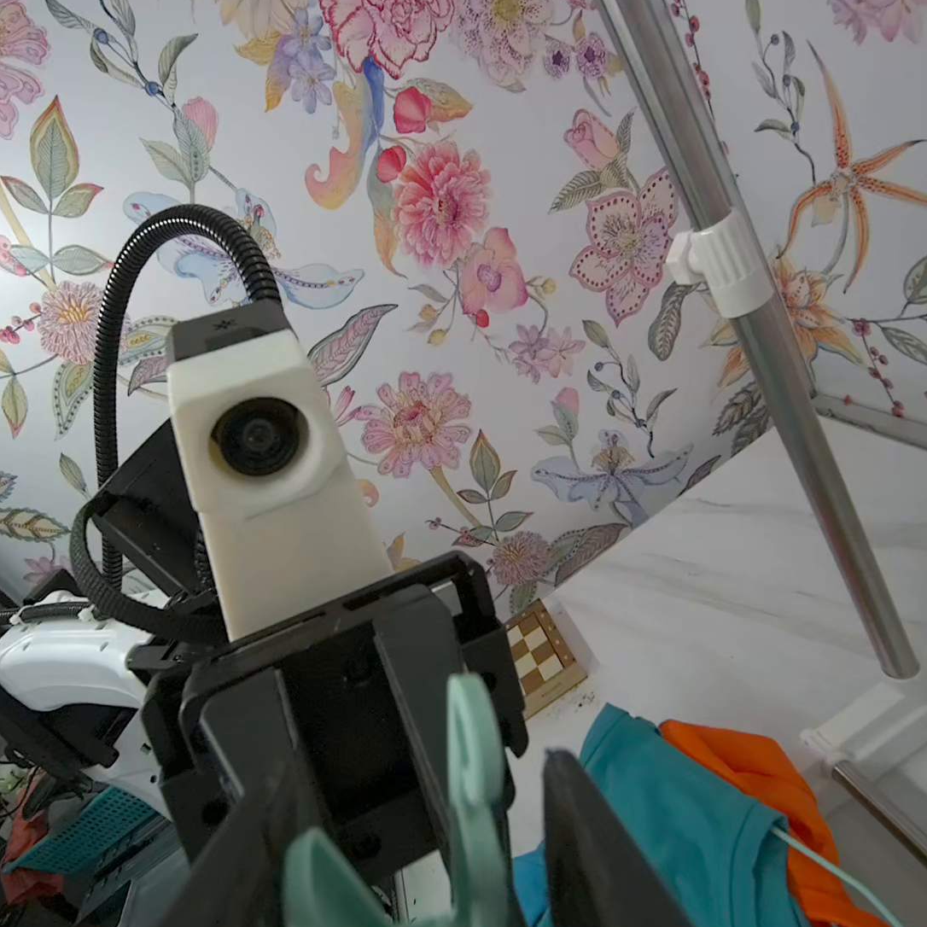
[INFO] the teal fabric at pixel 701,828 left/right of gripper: Right.
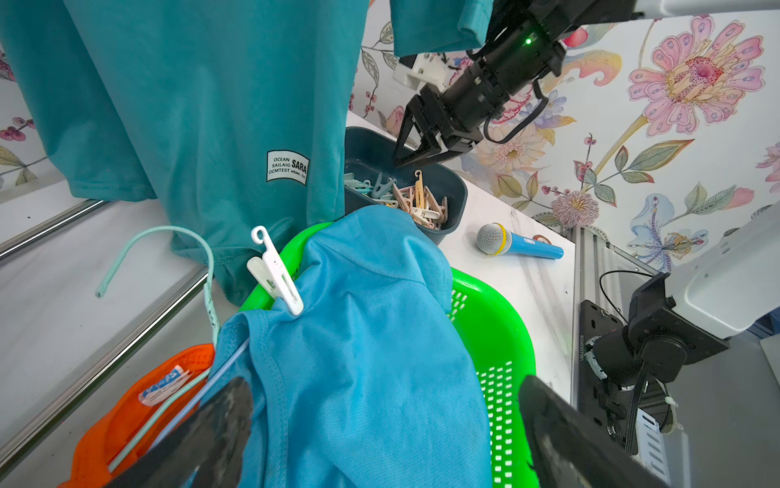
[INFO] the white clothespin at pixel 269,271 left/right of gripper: Left.
